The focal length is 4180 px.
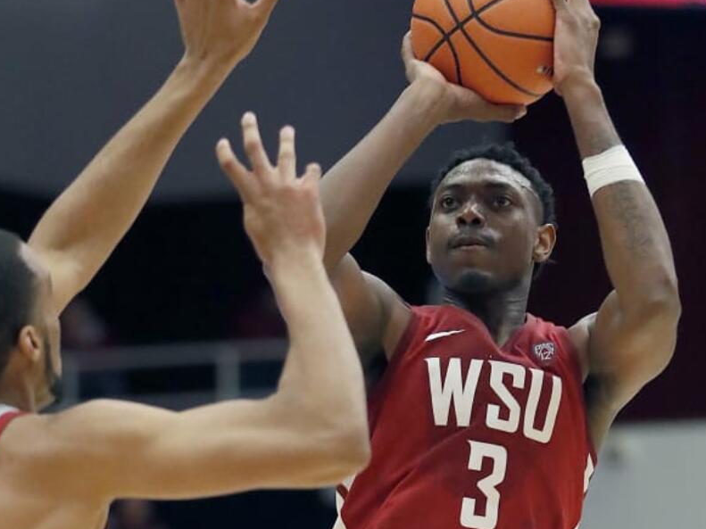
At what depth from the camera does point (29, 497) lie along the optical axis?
7.51 meters

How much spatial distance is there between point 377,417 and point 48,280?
240cm

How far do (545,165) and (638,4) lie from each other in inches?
99.1

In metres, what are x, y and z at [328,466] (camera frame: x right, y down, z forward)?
(-0.04, 0.36, 7.38)

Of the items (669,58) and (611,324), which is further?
(669,58)

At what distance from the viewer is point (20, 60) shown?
4105cm

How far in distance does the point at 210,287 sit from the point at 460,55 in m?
32.9

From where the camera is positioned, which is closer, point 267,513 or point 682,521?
point 682,521

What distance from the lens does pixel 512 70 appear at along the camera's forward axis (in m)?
10.4

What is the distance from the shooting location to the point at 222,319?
43.2 meters

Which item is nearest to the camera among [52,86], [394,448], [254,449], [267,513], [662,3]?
[254,449]

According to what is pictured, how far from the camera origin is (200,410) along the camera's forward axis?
24.8 feet

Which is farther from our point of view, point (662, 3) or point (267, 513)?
point (267, 513)

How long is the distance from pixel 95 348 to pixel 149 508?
18.2 feet

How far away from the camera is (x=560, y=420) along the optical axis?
10.2 meters

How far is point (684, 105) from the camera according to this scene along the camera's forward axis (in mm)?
29384

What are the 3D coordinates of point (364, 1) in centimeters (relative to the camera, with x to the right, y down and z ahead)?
(11, -242, 3841)

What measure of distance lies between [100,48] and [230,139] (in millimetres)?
2658

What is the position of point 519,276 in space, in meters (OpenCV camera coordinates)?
(0.42, 0.03, 10.45)

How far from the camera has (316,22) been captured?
3903cm

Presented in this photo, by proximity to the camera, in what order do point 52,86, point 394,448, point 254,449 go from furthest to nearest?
1. point 52,86
2. point 394,448
3. point 254,449

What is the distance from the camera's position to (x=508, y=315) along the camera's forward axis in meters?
10.5

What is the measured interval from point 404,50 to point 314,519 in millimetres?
23470
